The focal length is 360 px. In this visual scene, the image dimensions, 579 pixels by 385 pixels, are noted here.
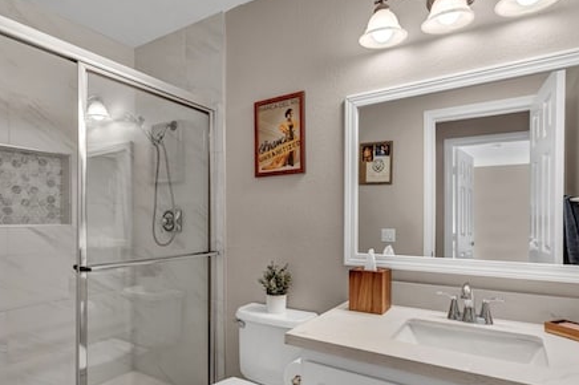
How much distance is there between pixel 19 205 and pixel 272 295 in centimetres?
148

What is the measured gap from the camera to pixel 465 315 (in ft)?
4.21

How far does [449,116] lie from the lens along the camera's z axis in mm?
1499

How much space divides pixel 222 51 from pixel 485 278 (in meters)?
1.83

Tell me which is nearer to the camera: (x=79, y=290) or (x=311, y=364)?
(x=311, y=364)

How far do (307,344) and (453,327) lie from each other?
55 centimetres

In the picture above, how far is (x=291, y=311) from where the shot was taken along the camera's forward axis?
5.79 ft

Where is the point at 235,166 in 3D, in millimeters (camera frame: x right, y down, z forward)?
(-308, -141, 2113)

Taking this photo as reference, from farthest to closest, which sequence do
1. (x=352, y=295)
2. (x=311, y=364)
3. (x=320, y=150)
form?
(x=320, y=150) → (x=352, y=295) → (x=311, y=364)

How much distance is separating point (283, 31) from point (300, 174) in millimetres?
763

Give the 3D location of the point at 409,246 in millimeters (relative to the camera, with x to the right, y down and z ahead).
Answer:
(517, 235, 1535)

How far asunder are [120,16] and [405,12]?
1664 millimetres

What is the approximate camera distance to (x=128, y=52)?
2.64m

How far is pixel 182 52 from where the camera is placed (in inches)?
94.1

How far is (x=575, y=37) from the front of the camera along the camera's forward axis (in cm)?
128

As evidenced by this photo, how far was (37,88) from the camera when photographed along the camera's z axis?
2.08m

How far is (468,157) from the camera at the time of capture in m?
1.45

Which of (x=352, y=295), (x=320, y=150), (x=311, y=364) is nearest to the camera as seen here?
(x=311, y=364)

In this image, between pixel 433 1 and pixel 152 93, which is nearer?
pixel 433 1

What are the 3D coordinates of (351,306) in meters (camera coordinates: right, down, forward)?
(0.26, 0.47, 1.46)

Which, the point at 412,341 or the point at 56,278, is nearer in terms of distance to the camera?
the point at 412,341

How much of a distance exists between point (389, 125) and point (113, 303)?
1.63m

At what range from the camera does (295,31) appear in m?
1.93
